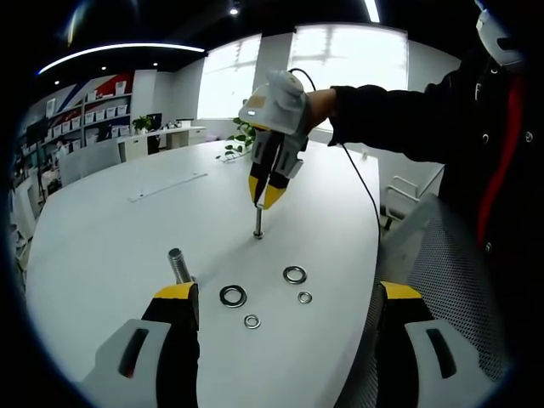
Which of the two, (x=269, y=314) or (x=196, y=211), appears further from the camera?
(x=196, y=211)

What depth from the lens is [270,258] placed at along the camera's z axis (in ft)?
0.934

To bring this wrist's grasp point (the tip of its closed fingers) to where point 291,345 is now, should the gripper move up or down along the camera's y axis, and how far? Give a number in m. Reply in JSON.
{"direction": "down", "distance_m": 0.096}

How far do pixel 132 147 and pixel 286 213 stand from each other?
113.30 inches

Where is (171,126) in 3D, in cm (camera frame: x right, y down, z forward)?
(-227.3, -169.1, 295.0)

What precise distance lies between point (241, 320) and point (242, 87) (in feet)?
12.373

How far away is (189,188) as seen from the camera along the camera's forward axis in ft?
1.584

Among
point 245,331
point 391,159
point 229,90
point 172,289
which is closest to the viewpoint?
point 172,289

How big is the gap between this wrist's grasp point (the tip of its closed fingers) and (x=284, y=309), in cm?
11.3

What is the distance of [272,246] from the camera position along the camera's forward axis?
12.29 inches

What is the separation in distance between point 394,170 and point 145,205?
2362 millimetres

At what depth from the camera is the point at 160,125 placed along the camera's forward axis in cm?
282.6

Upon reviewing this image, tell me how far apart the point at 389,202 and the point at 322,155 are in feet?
2.089

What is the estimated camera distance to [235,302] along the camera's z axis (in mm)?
202

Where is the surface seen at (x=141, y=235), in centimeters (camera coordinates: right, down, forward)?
(-27.6, 5.4, 27.5)

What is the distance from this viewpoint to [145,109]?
3.704m

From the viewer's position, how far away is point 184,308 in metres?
0.072

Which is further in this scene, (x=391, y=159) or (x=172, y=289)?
(x=391, y=159)

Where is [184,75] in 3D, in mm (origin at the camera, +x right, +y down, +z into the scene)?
(-2813, -3888, 3637)

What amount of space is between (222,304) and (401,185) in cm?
165.0

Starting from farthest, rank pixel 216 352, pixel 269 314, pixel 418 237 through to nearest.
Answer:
pixel 418 237 → pixel 269 314 → pixel 216 352

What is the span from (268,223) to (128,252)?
291 millimetres

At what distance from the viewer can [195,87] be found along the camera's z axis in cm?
357.0

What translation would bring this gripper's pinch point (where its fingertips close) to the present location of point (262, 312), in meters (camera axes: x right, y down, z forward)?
(-0.026, 0.072, 0.080)

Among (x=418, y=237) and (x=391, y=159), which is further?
(x=391, y=159)

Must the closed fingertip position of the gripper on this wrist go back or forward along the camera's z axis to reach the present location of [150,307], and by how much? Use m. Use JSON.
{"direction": "back", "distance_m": 0.050}

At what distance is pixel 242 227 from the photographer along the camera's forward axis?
35.1 centimetres
